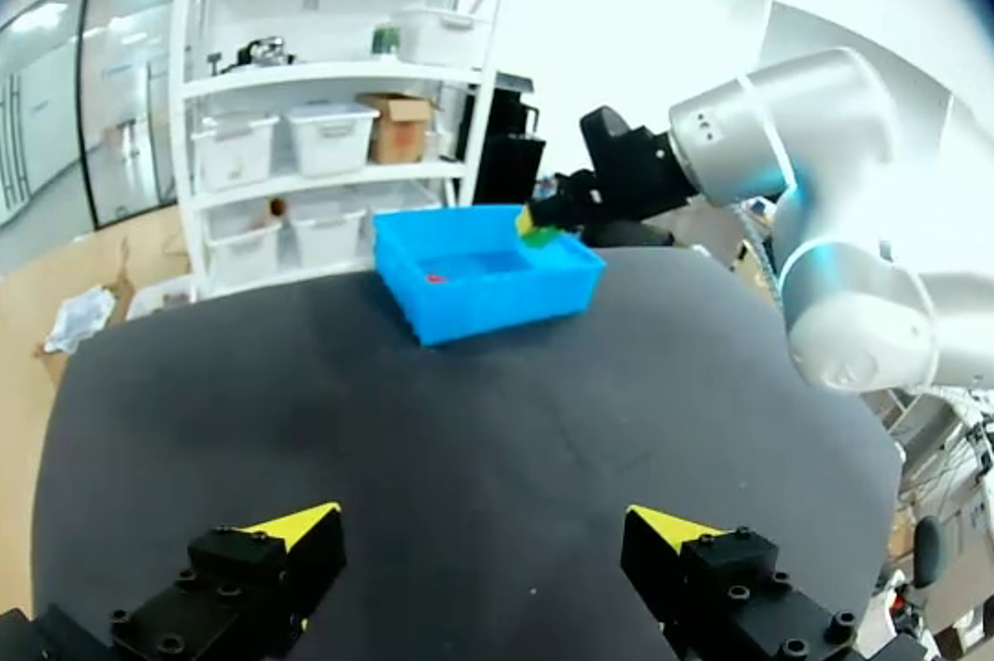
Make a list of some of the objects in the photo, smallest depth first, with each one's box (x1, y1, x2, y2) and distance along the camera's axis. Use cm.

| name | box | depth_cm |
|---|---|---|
| blue plastic bin | [375, 206, 604, 345] | 48.1 |
| clear plastic storage box | [191, 114, 279, 191] | 91.3 |
| white metal shelf | [184, 61, 483, 99] | 101.1 |
| clear plastic storage box | [287, 103, 378, 176] | 105.6 |
| clear plastic storage box | [206, 200, 283, 288] | 117.3 |
| brown cardboard box | [358, 94, 434, 163] | 121.7 |
| clear plastic storage box | [288, 189, 367, 268] | 133.6 |
| white metal shelf | [191, 162, 467, 211] | 135.6 |

